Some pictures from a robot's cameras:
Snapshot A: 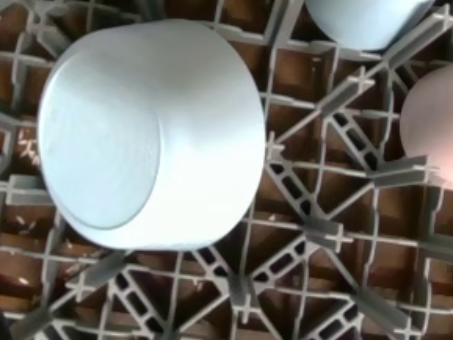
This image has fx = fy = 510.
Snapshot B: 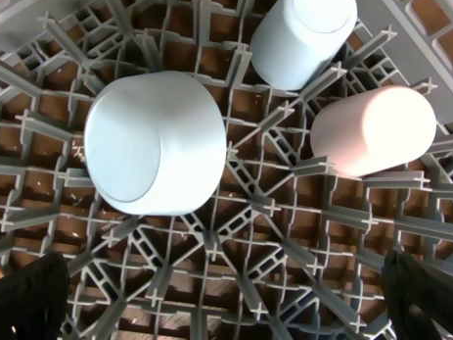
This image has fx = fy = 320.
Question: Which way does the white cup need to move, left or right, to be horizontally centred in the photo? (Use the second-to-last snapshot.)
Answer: right

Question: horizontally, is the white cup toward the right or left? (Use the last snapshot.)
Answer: right

